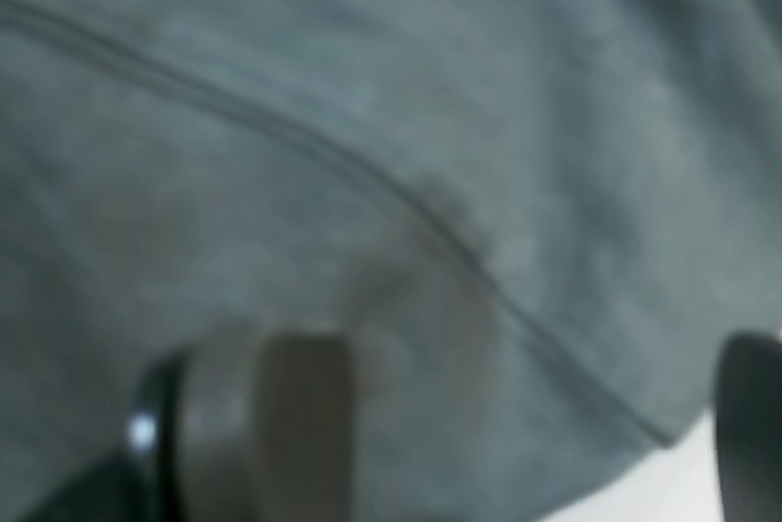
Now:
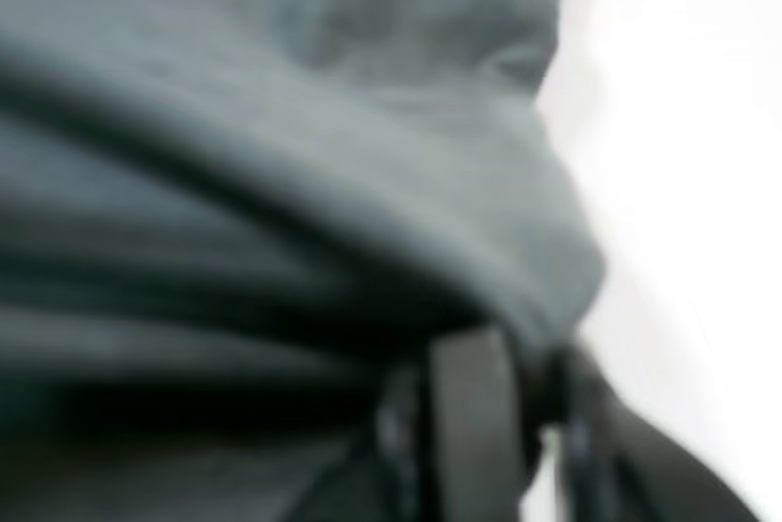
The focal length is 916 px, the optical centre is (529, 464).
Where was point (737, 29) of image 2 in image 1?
out of view
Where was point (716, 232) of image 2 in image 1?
out of view
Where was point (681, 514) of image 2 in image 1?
on the gripper
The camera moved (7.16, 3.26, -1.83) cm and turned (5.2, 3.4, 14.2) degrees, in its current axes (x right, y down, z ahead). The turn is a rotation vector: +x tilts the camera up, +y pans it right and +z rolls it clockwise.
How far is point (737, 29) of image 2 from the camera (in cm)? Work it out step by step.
Same point in image 1: out of view, so can't triangulate
Estimated depth ≈ 22.9 cm
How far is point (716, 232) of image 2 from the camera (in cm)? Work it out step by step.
Same point in image 1: out of view, so can't triangulate
Estimated depth ≈ 22.6 cm
